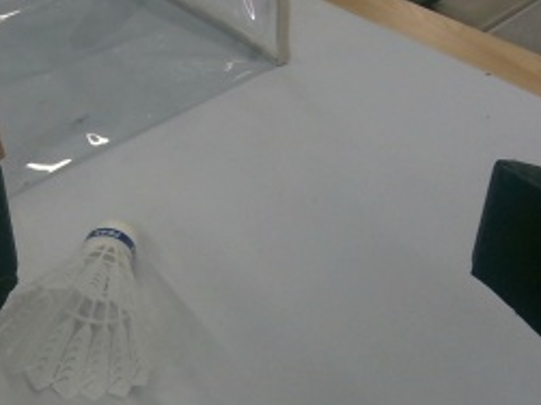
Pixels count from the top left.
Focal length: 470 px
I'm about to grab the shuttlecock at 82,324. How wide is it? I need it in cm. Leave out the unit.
6.3
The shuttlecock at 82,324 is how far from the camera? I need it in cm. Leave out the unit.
21.6
